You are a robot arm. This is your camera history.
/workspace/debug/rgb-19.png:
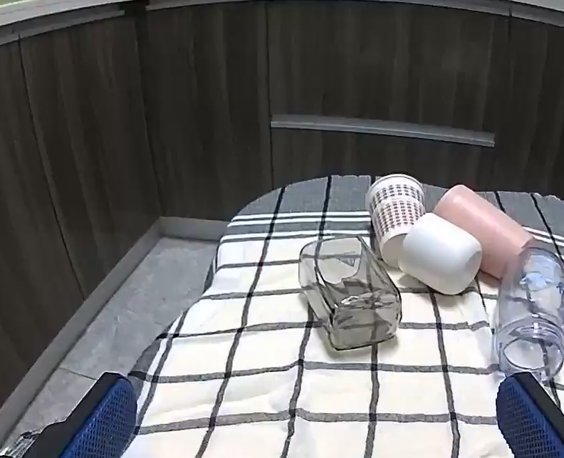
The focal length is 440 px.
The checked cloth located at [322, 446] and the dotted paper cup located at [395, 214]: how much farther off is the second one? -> My estimate is 177 mm.
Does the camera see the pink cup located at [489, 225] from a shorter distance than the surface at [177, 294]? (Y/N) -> Y
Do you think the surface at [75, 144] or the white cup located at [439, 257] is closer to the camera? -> I'd say the white cup located at [439, 257].
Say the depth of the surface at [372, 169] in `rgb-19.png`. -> 1149 mm from the camera.
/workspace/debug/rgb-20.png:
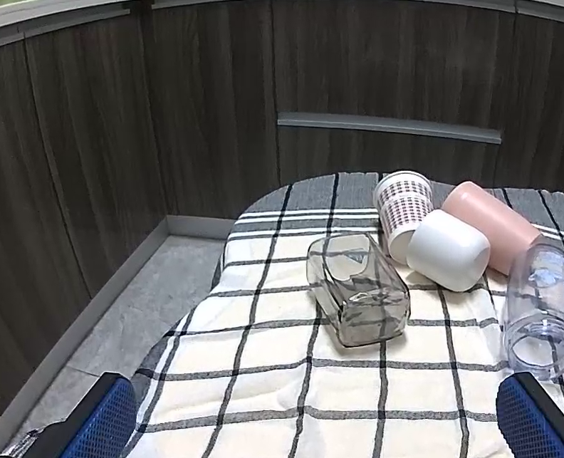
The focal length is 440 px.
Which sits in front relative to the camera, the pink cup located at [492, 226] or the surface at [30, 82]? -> Should be the pink cup located at [492, 226].
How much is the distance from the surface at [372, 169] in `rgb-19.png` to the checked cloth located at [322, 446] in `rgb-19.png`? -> Approximately 951 mm.
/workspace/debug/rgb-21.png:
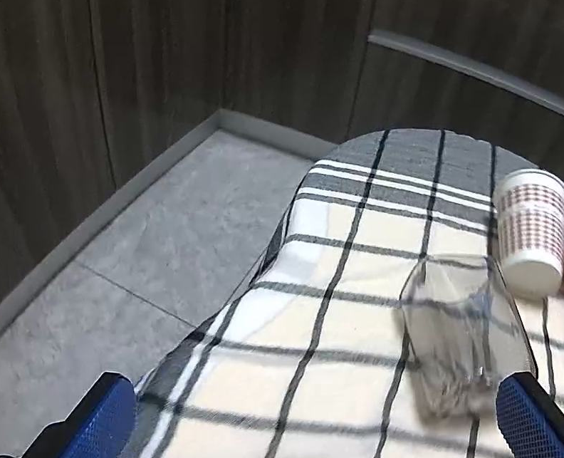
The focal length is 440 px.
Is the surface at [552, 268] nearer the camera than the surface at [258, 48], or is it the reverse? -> It's the surface at [552, 268].
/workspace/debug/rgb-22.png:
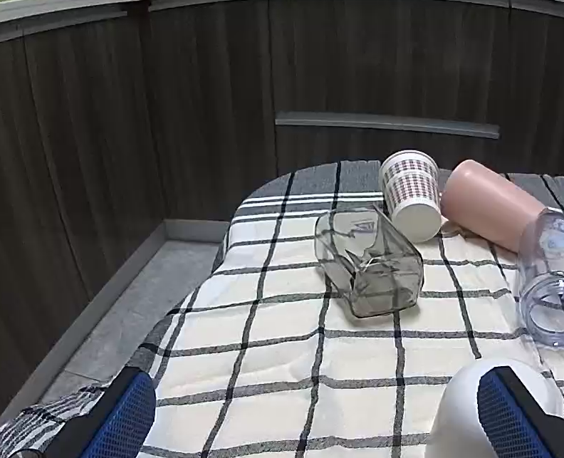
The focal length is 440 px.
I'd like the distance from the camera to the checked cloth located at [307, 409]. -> 269 mm.
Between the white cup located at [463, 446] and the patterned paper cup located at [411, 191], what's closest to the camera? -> The white cup is closer to the camera.
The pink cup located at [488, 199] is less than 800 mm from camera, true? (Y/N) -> Y
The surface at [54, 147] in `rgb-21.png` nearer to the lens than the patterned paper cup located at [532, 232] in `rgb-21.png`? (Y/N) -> N
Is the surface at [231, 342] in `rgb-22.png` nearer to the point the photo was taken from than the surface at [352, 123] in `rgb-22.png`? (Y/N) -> Y
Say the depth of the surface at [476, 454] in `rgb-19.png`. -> The surface at [476, 454] in `rgb-19.png` sits about 256 mm away.
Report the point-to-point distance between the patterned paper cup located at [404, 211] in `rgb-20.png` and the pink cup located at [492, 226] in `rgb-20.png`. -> The distance is about 96 mm.
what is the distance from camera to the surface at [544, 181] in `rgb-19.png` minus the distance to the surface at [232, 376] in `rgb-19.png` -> Close to 690 mm.
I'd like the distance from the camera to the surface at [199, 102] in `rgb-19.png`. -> Depth: 1178 mm.
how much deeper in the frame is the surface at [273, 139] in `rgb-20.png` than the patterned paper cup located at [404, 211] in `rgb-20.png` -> The surface at [273, 139] in `rgb-20.png` sits 738 mm further back.
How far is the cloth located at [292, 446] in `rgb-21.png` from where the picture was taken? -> It's 226 mm away.
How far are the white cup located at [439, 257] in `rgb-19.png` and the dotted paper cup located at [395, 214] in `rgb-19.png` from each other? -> Roughly 78 mm in a straight line.
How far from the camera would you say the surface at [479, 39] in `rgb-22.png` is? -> It's roughly 916 mm from the lens.
